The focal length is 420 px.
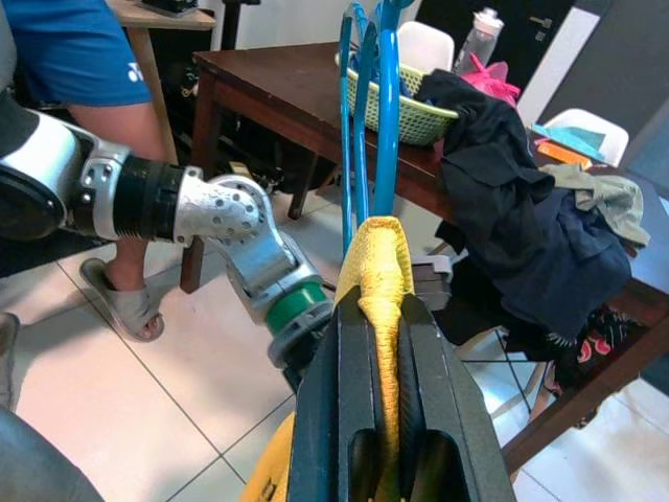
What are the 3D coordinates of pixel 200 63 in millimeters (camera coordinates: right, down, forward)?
(-260, -344, 802)

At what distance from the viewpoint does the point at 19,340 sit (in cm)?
90.6

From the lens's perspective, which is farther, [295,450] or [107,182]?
[107,182]

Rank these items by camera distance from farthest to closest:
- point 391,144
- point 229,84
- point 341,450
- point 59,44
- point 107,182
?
point 229,84 → point 59,44 → point 107,182 → point 391,144 → point 341,450

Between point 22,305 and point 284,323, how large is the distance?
0.943 meters

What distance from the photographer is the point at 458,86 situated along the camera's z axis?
2.428 ft

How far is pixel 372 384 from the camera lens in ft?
0.233

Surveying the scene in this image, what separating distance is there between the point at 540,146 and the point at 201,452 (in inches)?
39.08

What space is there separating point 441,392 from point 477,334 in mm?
885

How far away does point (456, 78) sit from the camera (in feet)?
2.517

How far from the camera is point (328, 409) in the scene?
2.70 inches

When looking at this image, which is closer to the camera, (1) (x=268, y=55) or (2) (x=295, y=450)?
(2) (x=295, y=450)

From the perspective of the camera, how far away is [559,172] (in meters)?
0.683

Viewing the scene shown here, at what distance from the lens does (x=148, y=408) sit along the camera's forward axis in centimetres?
89.1

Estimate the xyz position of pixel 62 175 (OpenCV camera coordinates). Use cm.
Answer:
(-16.8, -4.2, 25.7)

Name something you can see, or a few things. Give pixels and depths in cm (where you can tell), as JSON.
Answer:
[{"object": "green basket", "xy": [418, 116], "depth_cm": 67.2}, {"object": "blue shirt", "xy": [73, 47], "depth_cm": 64.8}, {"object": "hanger", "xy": [387, 105]}]

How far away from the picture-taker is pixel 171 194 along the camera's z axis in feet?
0.943

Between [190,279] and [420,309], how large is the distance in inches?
42.50
